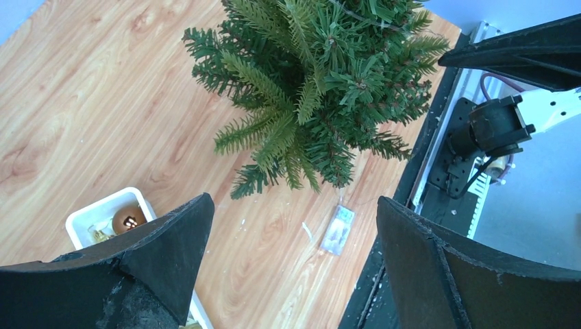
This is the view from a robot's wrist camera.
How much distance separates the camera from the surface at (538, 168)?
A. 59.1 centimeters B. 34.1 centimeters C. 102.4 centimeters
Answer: A. 59.1 centimeters
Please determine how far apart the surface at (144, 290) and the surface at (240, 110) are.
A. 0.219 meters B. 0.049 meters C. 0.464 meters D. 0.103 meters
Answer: C. 0.464 meters
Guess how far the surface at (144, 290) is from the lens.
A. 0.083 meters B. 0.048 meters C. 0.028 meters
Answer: A. 0.083 meters
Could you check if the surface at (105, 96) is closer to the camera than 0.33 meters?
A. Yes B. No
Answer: B. No
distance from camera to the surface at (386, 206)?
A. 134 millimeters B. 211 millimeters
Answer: A. 134 millimeters
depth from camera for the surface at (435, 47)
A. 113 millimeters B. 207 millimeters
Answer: B. 207 millimeters
